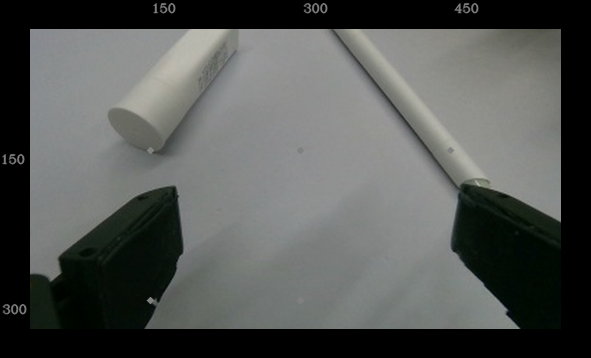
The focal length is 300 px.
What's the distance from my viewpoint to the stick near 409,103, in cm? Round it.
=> Roughly 17 centimetres.
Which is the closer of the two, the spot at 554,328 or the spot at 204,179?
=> The spot at 554,328, it seems.
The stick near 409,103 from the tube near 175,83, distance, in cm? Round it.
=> 12 centimetres or so.
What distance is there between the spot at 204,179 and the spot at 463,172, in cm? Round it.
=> Roughly 12 centimetres in a straight line.
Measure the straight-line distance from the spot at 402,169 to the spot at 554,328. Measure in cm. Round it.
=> Just about 10 centimetres.
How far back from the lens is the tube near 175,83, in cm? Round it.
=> Looks like 13 centimetres.
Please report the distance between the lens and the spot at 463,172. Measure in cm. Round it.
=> Roughly 14 centimetres from the viewpoint.
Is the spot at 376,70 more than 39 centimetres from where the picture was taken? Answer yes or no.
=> no
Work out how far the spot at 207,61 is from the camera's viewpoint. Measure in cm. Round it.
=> 15 centimetres, roughly.
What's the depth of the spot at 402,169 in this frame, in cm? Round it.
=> It's about 15 centimetres away.
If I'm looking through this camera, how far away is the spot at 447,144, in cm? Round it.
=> Depth: 15 centimetres.
